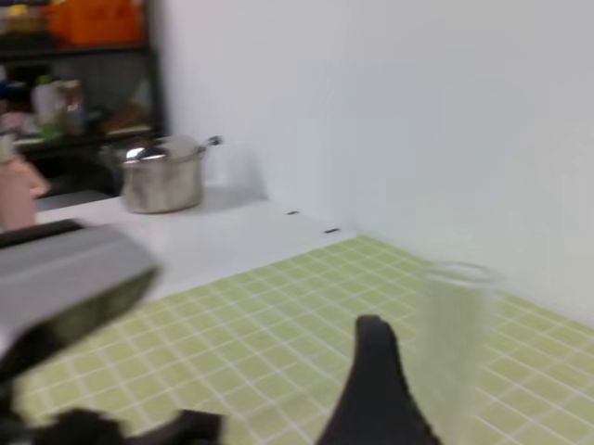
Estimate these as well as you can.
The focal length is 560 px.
The range from the camera to point 145,308 is 33 in.
The distance between the lens and point 589,247 is 29 in.
Given point 497,174 and point 544,410, the farther one from the lens is point 497,174.
